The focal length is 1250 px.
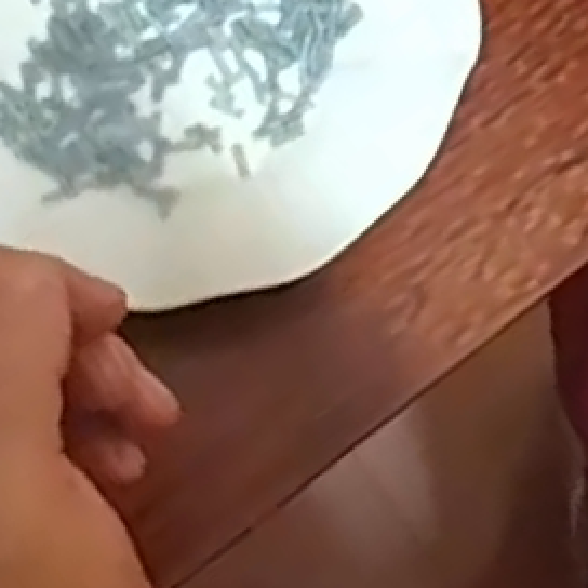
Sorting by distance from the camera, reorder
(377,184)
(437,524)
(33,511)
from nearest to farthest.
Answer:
(33,511)
(377,184)
(437,524)

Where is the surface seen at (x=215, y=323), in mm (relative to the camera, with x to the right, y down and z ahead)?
(-24, 9, 384)

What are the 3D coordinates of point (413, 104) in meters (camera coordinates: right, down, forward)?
(0.037, -0.058, 0.377)

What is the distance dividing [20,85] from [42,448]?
0.580 feet

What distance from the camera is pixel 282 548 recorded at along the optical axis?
90.4 centimetres

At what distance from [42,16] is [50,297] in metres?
0.166

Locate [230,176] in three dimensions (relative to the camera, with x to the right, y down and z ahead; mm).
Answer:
(-20, -36, 384)

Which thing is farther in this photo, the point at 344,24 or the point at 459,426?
the point at 459,426

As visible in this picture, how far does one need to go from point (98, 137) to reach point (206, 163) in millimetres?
35

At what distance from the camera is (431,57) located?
0.380 meters

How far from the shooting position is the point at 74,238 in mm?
372

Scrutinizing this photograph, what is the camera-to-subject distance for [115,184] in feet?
1.254

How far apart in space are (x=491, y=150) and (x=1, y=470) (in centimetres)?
22.0

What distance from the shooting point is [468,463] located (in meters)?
0.911

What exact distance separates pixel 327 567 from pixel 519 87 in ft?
1.854

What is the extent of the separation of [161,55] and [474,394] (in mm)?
564

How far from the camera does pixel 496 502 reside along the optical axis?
91.0 centimetres

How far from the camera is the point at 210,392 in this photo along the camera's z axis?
381 mm

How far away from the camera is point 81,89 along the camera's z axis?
0.394 meters

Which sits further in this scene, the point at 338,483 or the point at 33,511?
the point at 338,483

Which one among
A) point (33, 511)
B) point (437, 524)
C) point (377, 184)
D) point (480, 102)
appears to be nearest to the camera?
point (33, 511)

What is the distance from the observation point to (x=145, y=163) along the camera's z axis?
1.263ft
